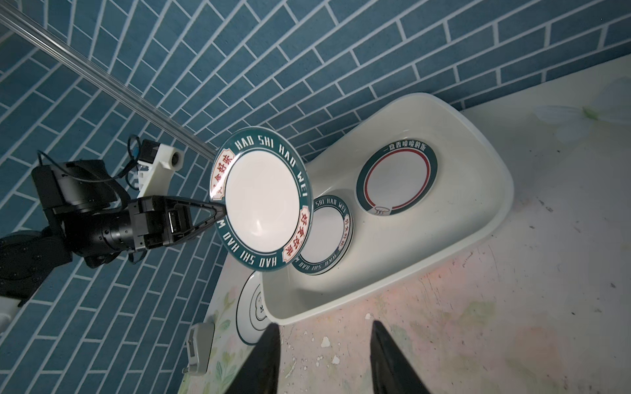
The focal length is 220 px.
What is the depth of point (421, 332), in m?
0.341
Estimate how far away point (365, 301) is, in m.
0.414
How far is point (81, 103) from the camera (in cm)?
58.4
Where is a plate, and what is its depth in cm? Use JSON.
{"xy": [259, 179], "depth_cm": 30.5}
